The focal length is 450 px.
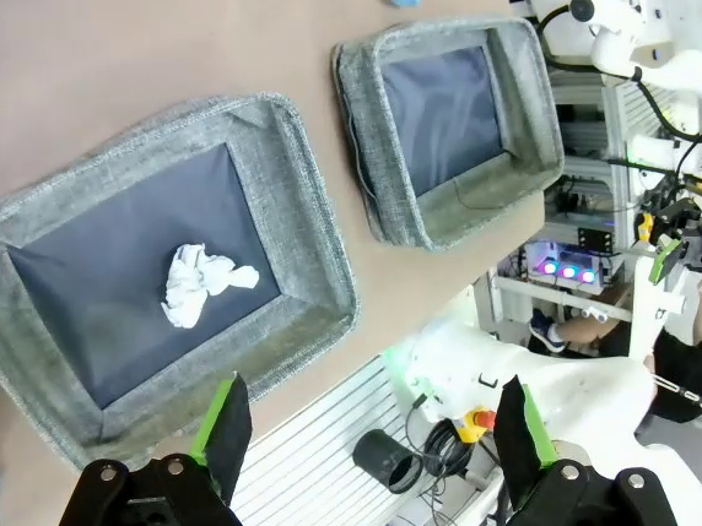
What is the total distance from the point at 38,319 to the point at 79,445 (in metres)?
0.106

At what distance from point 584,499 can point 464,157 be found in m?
0.515

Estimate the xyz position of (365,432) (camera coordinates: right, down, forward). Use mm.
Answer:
(25, 301, 754)

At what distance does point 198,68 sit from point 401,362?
58.2cm

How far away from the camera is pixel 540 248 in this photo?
2.275m

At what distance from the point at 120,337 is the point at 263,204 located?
0.174 metres

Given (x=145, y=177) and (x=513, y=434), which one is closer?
(x=513, y=434)

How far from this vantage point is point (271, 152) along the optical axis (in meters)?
0.375

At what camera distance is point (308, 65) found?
1.332 ft

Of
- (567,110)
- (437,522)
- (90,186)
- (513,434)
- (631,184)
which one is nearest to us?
(513,434)

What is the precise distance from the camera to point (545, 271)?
2326 mm

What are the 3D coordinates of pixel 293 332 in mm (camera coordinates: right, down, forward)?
(-56, 68, 429)

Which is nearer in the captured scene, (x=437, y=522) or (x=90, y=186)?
(x=90, y=186)

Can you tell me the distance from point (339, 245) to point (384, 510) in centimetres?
71.0

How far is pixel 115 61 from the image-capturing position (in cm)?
30.1

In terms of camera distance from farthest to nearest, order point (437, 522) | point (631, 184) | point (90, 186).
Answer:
1. point (631, 184)
2. point (437, 522)
3. point (90, 186)

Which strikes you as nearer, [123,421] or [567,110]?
[123,421]

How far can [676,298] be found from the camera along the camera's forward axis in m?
1.510

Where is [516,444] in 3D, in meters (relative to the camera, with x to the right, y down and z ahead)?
(0.046, 0.051, 0.112)

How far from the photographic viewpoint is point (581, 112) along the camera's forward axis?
5.019 feet

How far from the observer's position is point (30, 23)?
24.7cm

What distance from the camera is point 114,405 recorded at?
34.3cm

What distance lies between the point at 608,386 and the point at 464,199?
323 mm
